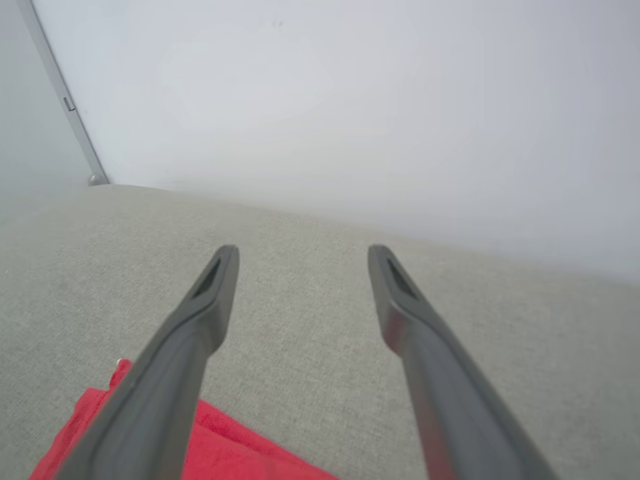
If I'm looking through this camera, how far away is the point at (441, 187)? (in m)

~0.571 m

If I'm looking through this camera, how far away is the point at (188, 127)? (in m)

~0.719 m

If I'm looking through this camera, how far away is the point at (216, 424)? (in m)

~0.234 m

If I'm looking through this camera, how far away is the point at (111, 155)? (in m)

~0.897 m

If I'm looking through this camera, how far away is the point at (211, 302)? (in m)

~0.082 m

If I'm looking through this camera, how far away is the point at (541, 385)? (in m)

~0.271 m

